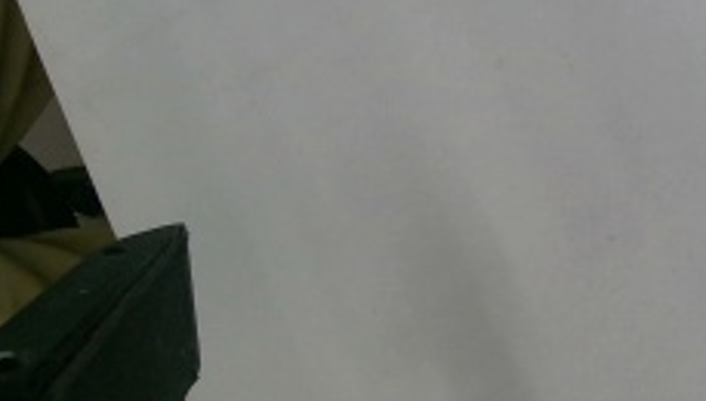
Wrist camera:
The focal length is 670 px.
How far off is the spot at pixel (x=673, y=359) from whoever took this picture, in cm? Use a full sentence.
The spot at pixel (x=673, y=359) has a depth from the camera of 19.1 cm.

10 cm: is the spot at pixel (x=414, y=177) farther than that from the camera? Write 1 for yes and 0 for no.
1

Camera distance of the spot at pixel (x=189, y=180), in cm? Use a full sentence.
The distance between the lens and the spot at pixel (x=189, y=180) is 22.6 cm.

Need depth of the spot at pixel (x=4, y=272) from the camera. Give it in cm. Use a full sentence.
From the lens, the spot at pixel (x=4, y=272) is about 38.9 cm away.

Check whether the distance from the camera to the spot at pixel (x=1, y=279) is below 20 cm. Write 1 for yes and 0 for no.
0

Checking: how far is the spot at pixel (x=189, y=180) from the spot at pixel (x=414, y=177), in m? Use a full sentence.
A straight line from the spot at pixel (x=189, y=180) to the spot at pixel (x=414, y=177) would be 0.075 m long.

